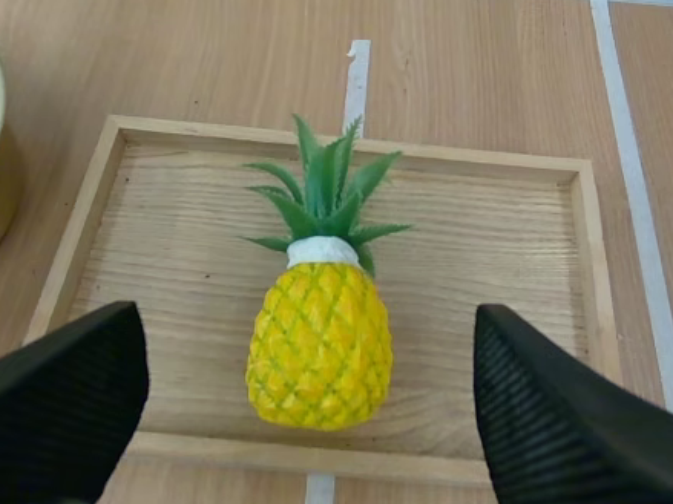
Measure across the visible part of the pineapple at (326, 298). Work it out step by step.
Actual size ≈ 11.2 cm
Edges: (325, 429), (329, 144)
Size in the image = √((329 - 325)² + (429 - 144)²) = 285 px
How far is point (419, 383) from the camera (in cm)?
26.8
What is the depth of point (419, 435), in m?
0.257
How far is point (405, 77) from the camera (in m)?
0.370
